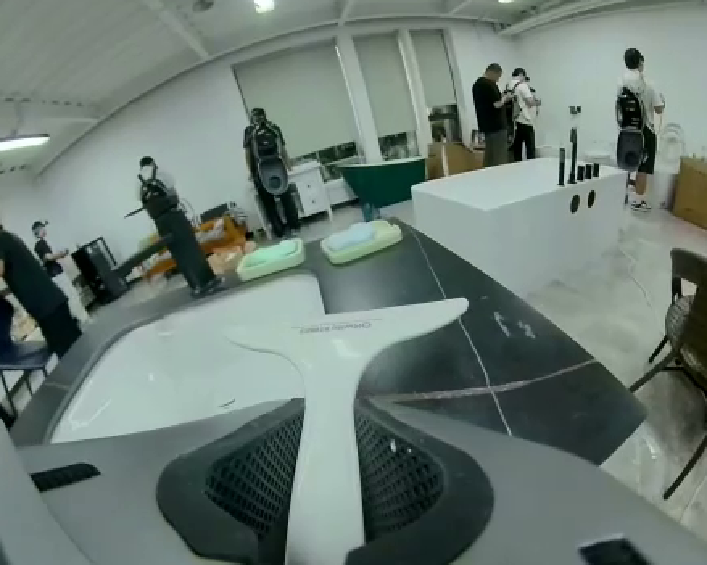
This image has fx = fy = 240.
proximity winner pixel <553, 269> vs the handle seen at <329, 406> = handle seen at <329, 406>
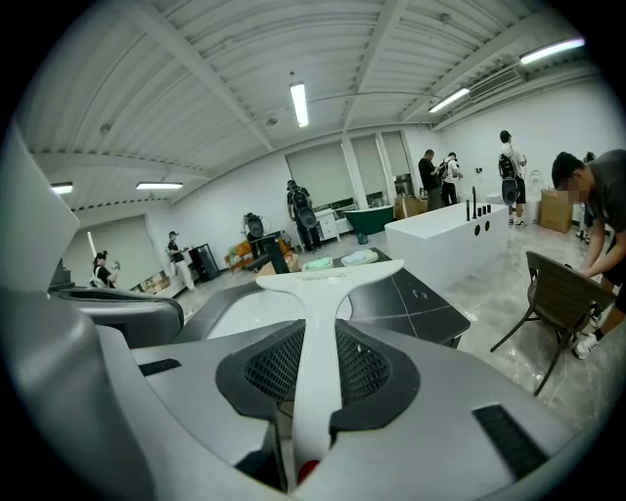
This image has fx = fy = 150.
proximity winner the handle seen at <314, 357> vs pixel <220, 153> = handle seen at <314, 357>
